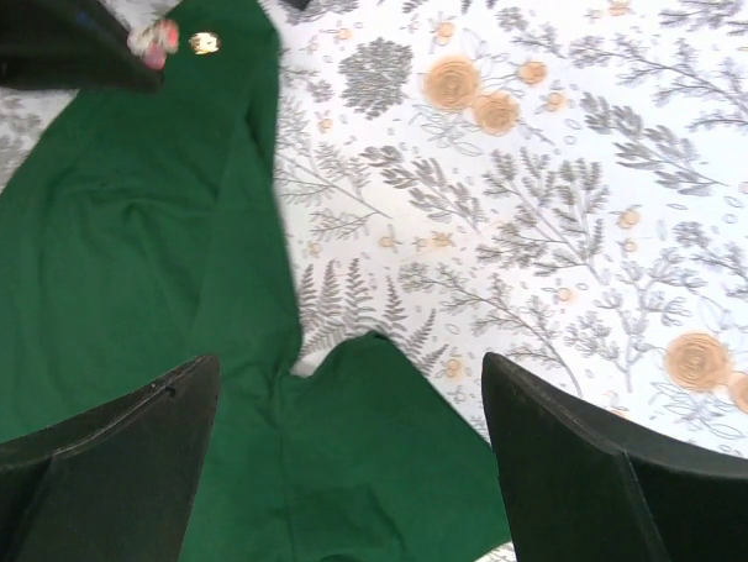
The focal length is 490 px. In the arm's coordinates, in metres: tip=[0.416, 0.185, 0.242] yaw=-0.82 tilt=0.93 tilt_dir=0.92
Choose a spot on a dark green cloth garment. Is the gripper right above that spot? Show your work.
Dark green cloth garment: at (128, 253)
Going straight down, the gripper lands at: (420, 339)
Gap right in the picture ≈ -0.252 m
Gap up in the picture ≈ 0.072 m
Picture right, in the arm's axes = (cos(yaw), sin(yaw)) = (cos(-0.82), sin(-0.82)) = (0.682, -0.731)
Picture up, in the arm's axes = (-sin(yaw), cos(yaw)) = (0.731, 0.682)
Move = gap right * picture right + gap up * picture up = -0.252 * (0.682, -0.731) + 0.072 * (0.731, 0.682) = (-0.119, 0.233) m
New position = tip + move = (0.416, 0.185) + (-0.119, 0.233) = (0.297, 0.418) m
Distance to move = sqrt((-0.119)^2 + 0.233^2) = 0.262 m
Lined up (within 0.02 m)? 0.262 >= 0.02, so no
